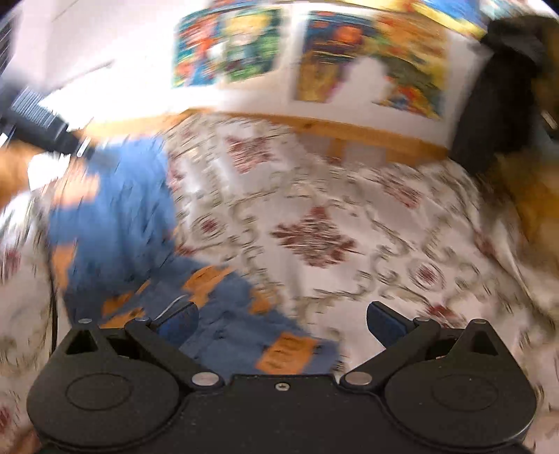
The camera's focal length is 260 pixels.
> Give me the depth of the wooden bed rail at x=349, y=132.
Roughly 79 cm.
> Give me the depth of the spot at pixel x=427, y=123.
Depth: 74 cm.
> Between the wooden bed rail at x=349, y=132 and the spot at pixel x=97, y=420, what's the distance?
It's about 89 cm.
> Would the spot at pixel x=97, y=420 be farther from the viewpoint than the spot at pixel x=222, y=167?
No
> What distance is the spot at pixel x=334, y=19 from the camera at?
It's about 66 cm away.
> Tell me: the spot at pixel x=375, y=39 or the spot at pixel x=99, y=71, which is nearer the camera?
Going with the spot at pixel x=375, y=39.
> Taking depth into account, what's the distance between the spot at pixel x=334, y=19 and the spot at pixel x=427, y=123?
Just about 50 cm.
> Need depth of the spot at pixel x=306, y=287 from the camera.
About 34 cm.
